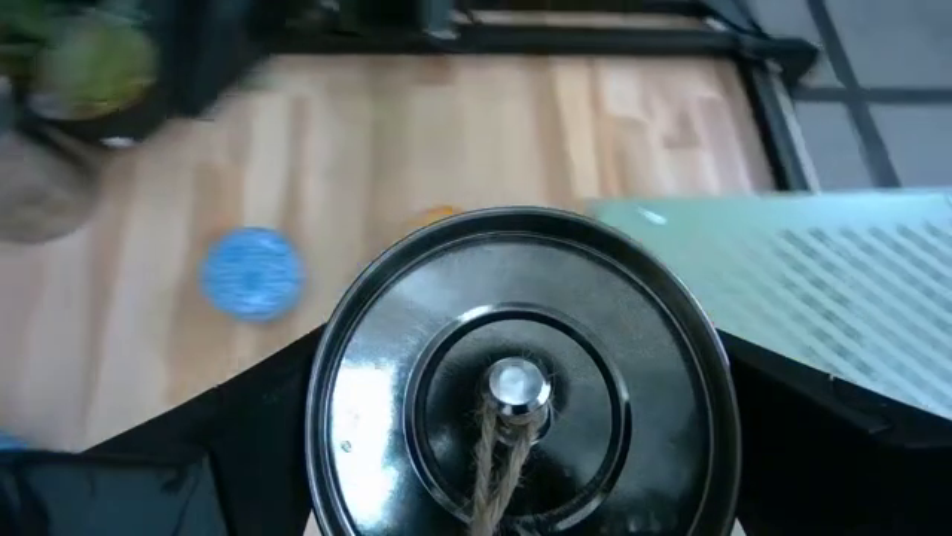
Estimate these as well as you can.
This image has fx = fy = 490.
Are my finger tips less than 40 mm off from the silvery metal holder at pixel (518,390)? Yes.
